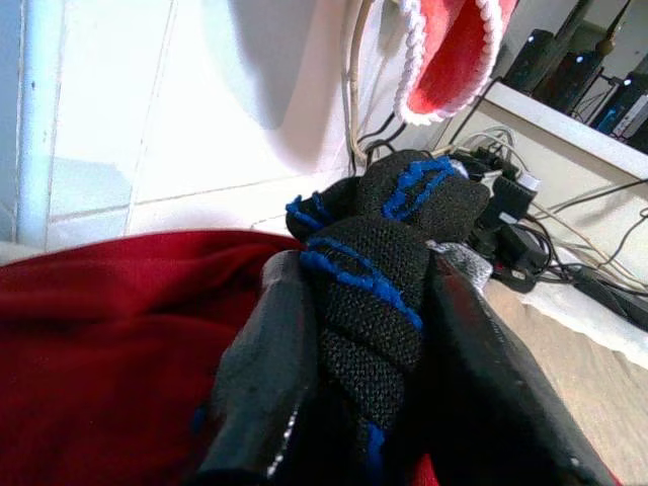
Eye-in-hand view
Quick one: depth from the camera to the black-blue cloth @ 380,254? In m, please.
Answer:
0.074 m.
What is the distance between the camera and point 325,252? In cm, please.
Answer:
7.5 cm.
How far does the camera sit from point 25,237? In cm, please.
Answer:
24.2 cm.
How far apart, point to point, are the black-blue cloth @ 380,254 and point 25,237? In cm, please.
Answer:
25.1 cm.
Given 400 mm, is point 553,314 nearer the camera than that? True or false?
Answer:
False.
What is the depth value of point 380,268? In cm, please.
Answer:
7.2 cm.
